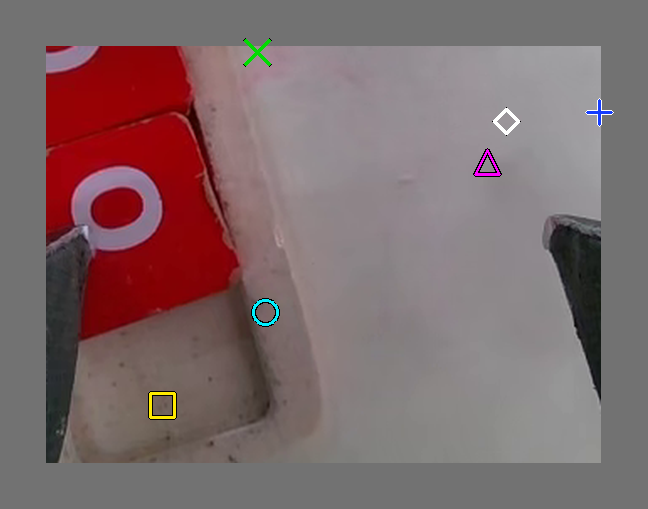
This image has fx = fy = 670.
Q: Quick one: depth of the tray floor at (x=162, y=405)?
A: roughly 0.105 meters
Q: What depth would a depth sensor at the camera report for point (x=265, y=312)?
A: roughly 0.108 meters
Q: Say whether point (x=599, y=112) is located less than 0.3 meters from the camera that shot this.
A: yes
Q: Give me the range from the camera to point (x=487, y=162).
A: roughly 0.121 meters
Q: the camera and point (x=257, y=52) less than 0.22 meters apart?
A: yes
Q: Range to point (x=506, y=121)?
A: roughly 0.123 meters
